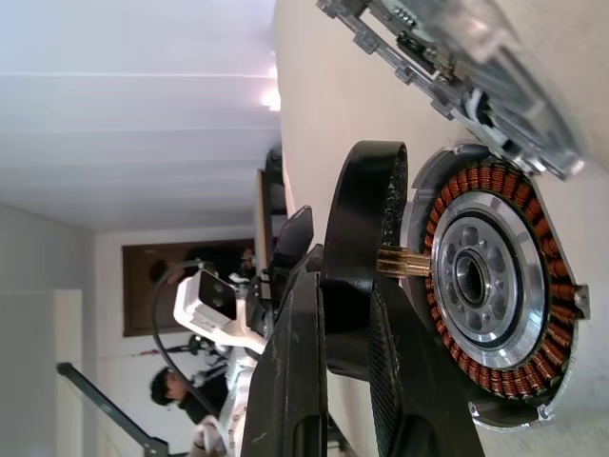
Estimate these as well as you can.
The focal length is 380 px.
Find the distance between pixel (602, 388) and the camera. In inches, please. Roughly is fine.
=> 4 inches.
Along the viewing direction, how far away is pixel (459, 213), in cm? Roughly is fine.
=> 15 centimetres.
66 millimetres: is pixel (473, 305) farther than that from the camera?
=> Yes.
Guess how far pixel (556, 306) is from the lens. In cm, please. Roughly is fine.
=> 11 centimetres.
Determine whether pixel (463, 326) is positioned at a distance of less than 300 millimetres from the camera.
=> Yes.
